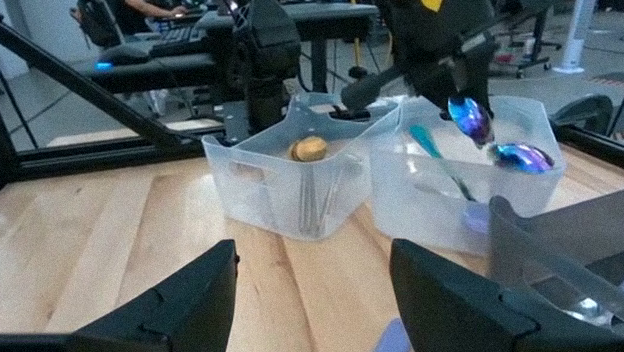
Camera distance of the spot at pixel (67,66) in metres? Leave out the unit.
0.453

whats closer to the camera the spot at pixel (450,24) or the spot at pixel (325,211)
spot at pixel (450,24)

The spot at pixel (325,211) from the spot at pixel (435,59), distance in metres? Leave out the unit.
0.153

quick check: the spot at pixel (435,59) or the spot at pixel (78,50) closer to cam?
spot at pixel (435,59)

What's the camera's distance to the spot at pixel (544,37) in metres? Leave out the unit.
4.500

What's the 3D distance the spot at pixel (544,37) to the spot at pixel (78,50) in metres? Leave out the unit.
5.343

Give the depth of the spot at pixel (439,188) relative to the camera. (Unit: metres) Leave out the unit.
0.302

